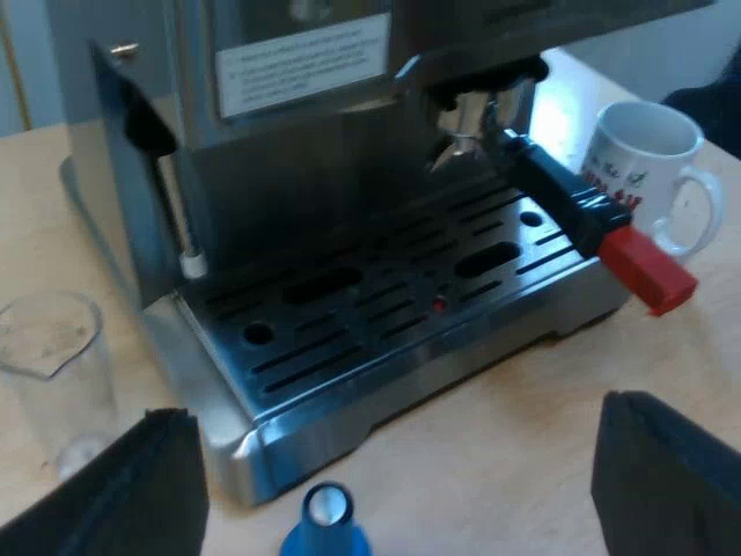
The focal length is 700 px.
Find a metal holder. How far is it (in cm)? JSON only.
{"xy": [469, 122], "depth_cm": 40.0}
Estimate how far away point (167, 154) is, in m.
0.360
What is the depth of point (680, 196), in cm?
65.2
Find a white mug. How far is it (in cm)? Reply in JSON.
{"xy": [643, 168], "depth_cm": 53.1}
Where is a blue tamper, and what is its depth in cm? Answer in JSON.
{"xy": [325, 521], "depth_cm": 32.6}
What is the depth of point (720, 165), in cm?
69.3
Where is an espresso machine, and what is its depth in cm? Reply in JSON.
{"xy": [290, 151], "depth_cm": 42.3}
